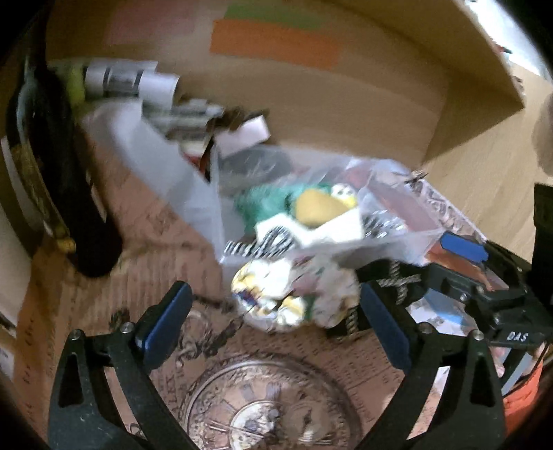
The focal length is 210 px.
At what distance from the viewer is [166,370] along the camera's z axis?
11.7 cm

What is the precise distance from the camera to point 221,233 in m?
0.14

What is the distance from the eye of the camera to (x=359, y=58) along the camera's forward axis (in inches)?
10.43

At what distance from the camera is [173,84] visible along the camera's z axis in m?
0.16

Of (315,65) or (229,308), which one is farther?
(315,65)

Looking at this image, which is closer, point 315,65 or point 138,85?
point 138,85

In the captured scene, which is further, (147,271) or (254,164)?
(254,164)

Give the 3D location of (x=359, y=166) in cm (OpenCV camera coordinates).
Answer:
(13.0, -8.9, 30.4)

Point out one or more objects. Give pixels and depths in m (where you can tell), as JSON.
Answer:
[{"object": "clear plastic bin", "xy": [397, 239]}, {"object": "yellow sponge", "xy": [318, 206], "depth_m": 0.192}, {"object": "small box", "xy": [242, 133], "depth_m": 0.266}, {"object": "green cloth", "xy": [266, 204], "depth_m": 0.226}, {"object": "dark bottle", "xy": [59, 166]}, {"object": "patterned crumpled cloth", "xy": [287, 298], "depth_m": 0.133}]

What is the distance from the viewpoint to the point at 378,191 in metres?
0.31

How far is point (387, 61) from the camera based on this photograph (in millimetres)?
267

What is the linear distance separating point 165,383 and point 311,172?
0.31 m

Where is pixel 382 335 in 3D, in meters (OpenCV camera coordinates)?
(0.048, 0.051, 0.078)

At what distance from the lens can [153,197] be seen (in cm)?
16.7

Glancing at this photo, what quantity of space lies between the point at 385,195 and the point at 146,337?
0.33 meters

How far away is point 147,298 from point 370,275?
20.6 centimetres

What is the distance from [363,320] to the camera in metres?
0.15

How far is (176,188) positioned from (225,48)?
0.22m
